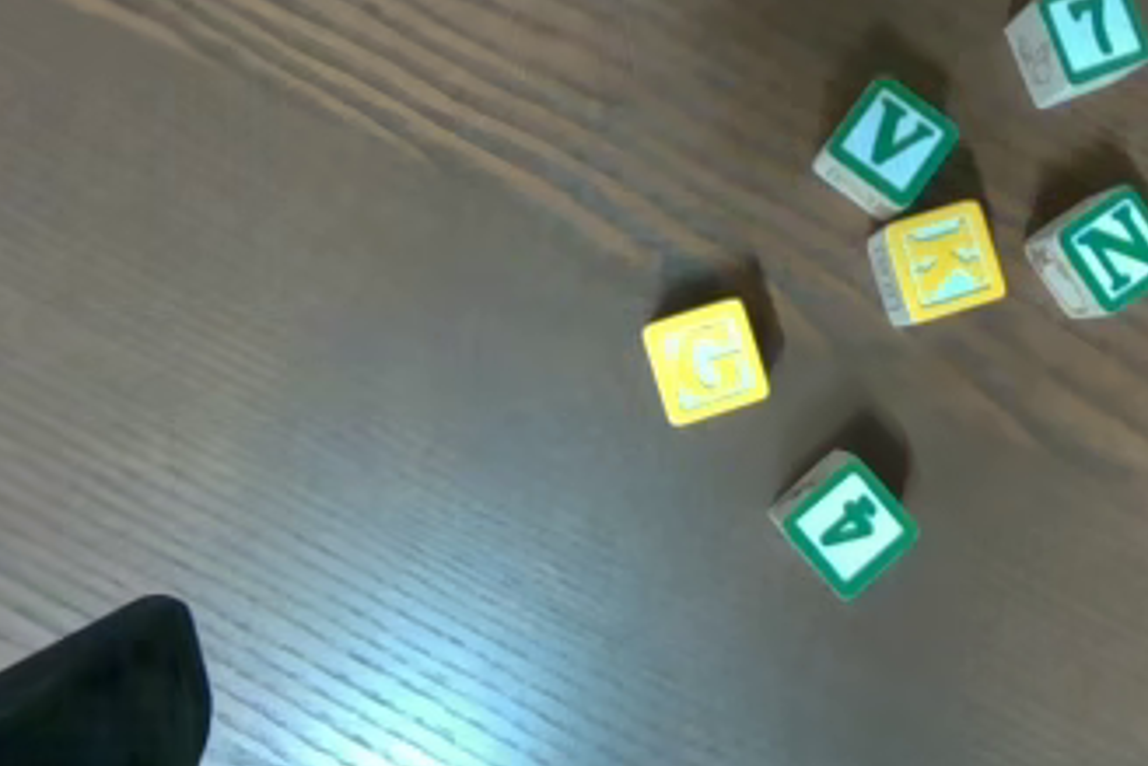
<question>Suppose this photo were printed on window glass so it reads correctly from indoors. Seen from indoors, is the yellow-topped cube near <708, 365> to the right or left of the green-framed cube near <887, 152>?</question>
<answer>left</answer>
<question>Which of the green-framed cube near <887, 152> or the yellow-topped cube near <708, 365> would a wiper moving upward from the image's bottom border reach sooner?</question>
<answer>the yellow-topped cube</answer>
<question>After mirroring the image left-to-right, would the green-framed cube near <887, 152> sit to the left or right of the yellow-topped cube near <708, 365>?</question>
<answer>left</answer>
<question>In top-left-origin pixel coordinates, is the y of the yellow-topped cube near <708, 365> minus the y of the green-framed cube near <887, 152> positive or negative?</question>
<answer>positive</answer>
